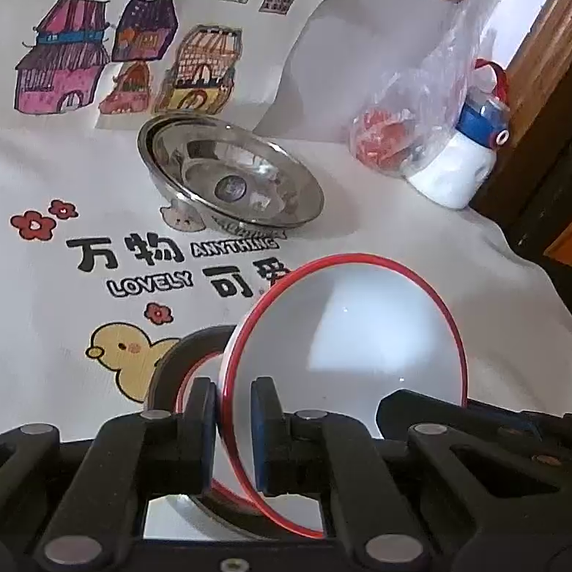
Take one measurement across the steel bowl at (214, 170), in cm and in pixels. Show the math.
Actual size: about 16.3 cm
Edges: (138, 146), (320, 211)
Size in pixels = sqrt((320 - 138)^2 + (211 - 146)^2) = 193 px
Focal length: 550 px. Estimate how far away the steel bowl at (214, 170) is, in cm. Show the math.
Distance = focal length * actual size / size in pixels = 550 * 16.3 / 193 = 46.5 cm
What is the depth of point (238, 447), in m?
0.14
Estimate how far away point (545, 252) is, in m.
0.97
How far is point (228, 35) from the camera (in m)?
0.49
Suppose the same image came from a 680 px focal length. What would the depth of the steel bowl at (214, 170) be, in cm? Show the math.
Distance = focal length * actual size / size in pixels = 680 * 16.3 / 193 = 57.4 cm
